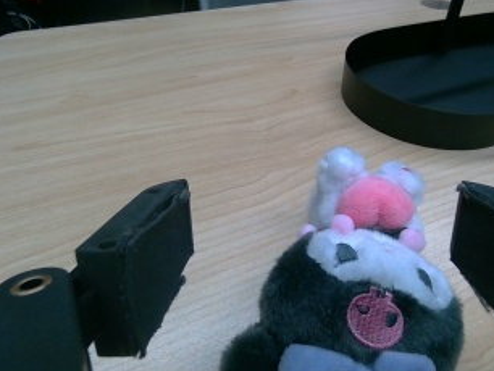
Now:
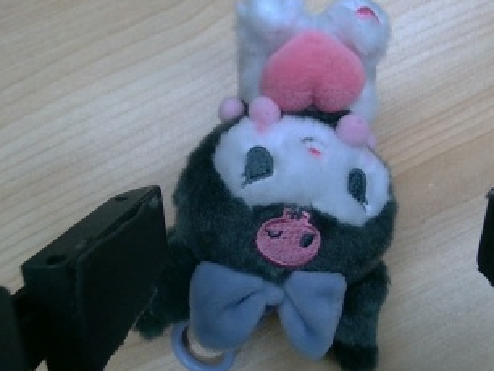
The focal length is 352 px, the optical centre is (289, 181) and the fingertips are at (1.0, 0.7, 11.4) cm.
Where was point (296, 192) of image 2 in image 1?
[380, 272]
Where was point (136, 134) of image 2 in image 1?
[208, 267]
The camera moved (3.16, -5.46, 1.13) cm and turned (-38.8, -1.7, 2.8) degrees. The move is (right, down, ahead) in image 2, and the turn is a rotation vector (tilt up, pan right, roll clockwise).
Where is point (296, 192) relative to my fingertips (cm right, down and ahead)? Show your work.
Match in image 1: (380, 272)
Lens distortion: small
Corrected for the turn = (380, 272) rotated by (38.8, 1.7, -2.8) degrees = (396, 16)
Disparity in y = 16 - 192 = -176 px
Pixels from centre = 16 - 181 = -165 px
Depth = (focal length * move down - pixels from centre * move ahead) / disparity = (352 * (-5.46) - (-165) * 1.13) / (-176) = (-1921.92 - (-186.45)) / (-176) = -1735.47 / (-176) = 9.9 cm
Right of the camera = (x - centre x) * depth / focal length = (296 - 289) * 9.9 / 352 = 0.2 cm
Down from the camera = (y - centre y) * depth / focal length = (192 - 181) * 9.9 / 352 = 0.3 cm
Offset = (right, down, depth) - fingertips = (0.2, 0.3, 9.9) - (1.0, 0.7, 11.4) = (-0.8, -0.4, -1.5) cm
Is that point where the fingertips would close? yes
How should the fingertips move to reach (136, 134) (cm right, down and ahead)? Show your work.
Match in image 1: (208, 267)
Lens distortion: small
Corrected for the turn = (208, 267) rotated by (38.8, 1.7, -2.8) degrees = (212, 21)
Disparity in y = 21 - 134 = -113 px
Pixels from centre = 21 - 181 = -160 px
Depth = (focal length * move down - pixels from centre * move ahead) / disparity = (352 * (-5.46) - (-160) * 1.13) / (-113) = (-1921.92 - (-180.8)) / (-113) = -1741.12 / (-113) = 15.4 cm
Right of the camera = (x - centre x) * depth / focal length = (136 - 289) * 15.4 / 352 = -6.7 cm
Down from the camera = (y - centre y) * depth / focal length = (134 - 181) * 15.4 / 352 = -2.1 cm
Offset = (right, down, depth) - fingertips = (-6.7, -2.1, 15.4) - (1.0, 0.7, 11.4) = (-7.7, -2.8, 4.0) cm
Is that point where the fingertips would close? no
